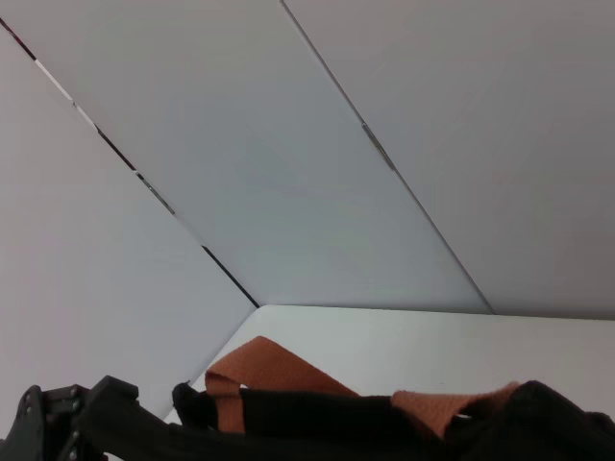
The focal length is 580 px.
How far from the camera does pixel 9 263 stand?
2.267ft

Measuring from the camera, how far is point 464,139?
0.412 metres

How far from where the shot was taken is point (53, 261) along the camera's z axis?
72.0cm

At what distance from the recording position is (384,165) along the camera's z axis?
485mm

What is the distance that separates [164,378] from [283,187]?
355 millimetres

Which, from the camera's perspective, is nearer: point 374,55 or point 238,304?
point 374,55

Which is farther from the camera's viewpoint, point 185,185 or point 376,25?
point 185,185

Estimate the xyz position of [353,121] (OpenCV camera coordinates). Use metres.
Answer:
(0.031, -0.089, 0.469)

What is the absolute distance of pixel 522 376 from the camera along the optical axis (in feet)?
1.503

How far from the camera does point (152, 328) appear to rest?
2.591ft

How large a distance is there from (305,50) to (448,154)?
0.439 ft

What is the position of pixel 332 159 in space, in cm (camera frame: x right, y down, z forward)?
(1.6, -6.5, 52.1)

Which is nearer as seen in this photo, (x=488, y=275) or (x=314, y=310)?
(x=488, y=275)

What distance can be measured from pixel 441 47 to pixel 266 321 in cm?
52.6

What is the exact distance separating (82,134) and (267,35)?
15.26 inches

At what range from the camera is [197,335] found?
0.827 metres

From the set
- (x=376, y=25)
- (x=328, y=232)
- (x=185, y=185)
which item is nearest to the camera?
(x=376, y=25)

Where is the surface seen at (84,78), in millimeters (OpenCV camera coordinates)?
(-270, -180, 689)

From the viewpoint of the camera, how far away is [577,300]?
466 millimetres

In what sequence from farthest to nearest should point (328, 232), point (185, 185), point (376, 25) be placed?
point (185, 185), point (328, 232), point (376, 25)

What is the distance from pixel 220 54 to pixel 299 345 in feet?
1.166

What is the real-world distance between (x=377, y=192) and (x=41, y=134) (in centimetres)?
44.5

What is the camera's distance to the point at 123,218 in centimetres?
77.5
